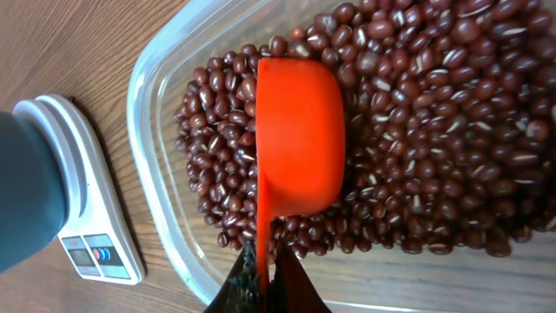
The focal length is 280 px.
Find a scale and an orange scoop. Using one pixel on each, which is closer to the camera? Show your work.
Scale: at (93, 235), depth ≈ 30.0 cm
Orange scoop: at (300, 109), depth ≈ 9.5 cm
Compare the depths: 9.5 < 30.0
Closer: orange scoop
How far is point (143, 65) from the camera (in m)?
0.105
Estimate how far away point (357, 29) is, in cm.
10.0
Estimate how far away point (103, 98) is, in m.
0.273
